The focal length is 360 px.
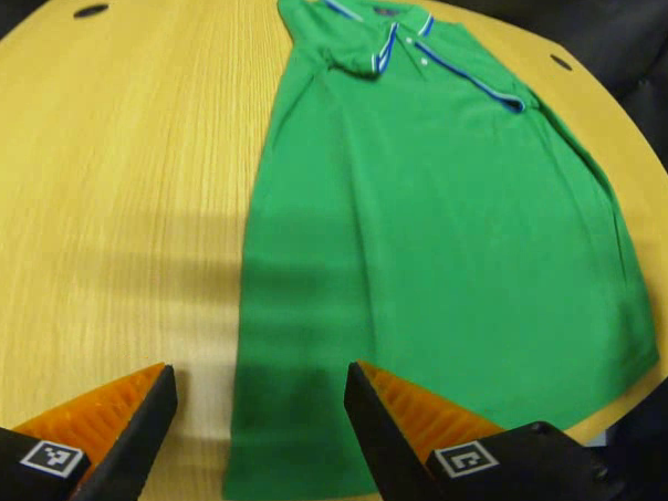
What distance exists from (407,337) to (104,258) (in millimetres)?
171

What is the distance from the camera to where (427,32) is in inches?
14.63

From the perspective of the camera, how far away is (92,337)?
0.144 meters

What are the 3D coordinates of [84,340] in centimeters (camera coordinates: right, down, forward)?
(-12.4, 5.5, 14.2)

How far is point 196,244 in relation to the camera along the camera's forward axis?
0.182m

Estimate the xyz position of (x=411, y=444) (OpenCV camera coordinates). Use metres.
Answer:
(0.026, 0.064, 0.089)

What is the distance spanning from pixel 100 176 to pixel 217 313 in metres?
0.129

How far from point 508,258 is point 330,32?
0.305m

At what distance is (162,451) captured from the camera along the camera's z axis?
0.432ft

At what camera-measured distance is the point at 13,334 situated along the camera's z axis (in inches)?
5.08

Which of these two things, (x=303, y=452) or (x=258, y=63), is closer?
(x=303, y=452)

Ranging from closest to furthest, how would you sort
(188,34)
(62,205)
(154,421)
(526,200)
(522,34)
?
(154,421)
(62,205)
(526,200)
(188,34)
(522,34)

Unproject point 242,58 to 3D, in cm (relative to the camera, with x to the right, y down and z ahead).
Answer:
(-7.6, -20.1, 27.2)

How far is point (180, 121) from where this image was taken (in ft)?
0.725

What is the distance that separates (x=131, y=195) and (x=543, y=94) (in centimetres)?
50.1

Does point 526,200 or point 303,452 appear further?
point 526,200

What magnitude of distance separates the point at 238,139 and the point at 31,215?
15.2 cm

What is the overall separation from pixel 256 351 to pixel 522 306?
164 millimetres

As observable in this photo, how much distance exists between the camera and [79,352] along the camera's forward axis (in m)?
0.139

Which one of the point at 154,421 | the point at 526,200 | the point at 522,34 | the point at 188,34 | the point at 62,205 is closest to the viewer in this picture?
the point at 154,421

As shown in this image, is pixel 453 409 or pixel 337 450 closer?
pixel 453 409

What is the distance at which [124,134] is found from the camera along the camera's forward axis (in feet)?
0.673

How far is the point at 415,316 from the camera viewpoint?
0.185 metres
